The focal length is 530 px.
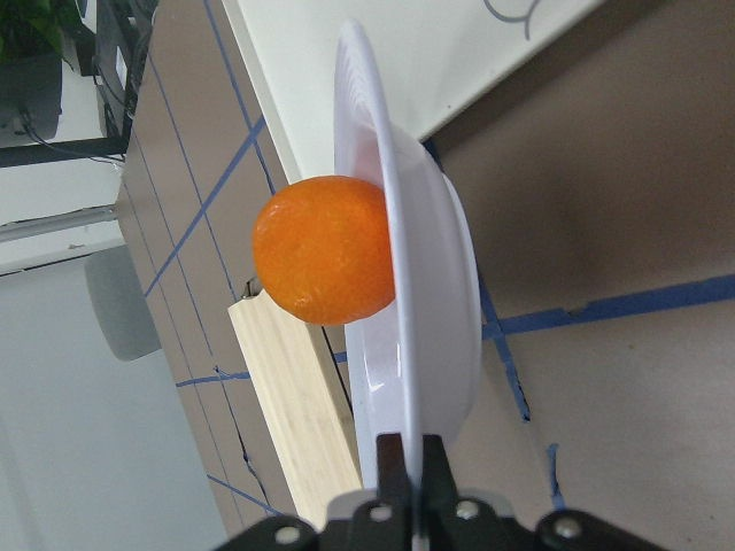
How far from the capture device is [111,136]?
1.18 meters

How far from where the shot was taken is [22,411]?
79.82 inches

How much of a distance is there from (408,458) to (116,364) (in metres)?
2.36

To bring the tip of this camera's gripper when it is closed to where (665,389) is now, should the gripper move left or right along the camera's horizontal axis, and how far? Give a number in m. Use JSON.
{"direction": "right", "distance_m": 0.121}

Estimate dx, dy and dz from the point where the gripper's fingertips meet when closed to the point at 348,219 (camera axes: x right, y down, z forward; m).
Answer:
(-0.018, -0.075, 0.004)

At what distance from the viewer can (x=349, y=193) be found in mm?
172

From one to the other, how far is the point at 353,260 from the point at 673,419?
0.582ft

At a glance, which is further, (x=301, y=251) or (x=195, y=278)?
(x=195, y=278)

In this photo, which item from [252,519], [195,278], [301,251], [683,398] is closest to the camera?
[301,251]

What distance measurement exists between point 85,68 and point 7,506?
163.8 cm

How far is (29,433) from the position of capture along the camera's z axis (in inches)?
79.57

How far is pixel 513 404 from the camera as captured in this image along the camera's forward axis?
326mm

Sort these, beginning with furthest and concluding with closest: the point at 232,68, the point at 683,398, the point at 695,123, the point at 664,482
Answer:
the point at 232,68, the point at 664,482, the point at 683,398, the point at 695,123

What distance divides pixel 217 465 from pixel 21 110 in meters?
0.83

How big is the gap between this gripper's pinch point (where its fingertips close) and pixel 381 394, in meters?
0.07

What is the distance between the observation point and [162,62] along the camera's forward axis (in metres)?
0.71

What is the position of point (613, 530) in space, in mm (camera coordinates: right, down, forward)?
(48, 50, 104)

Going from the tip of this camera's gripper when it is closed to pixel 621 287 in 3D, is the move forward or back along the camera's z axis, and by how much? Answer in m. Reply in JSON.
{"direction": "forward", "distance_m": 0.083}

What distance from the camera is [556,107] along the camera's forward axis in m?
0.25

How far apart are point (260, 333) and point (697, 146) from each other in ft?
1.70

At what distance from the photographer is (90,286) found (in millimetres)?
1979

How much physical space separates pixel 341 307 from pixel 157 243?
37.75 inches

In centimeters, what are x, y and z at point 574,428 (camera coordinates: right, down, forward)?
(11.2, 8.4, 29.1)

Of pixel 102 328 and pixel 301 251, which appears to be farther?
pixel 102 328

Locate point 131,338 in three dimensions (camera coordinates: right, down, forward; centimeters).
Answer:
(-83.9, 22.0, 188.1)

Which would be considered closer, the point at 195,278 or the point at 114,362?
the point at 195,278

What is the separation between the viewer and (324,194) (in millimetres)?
171
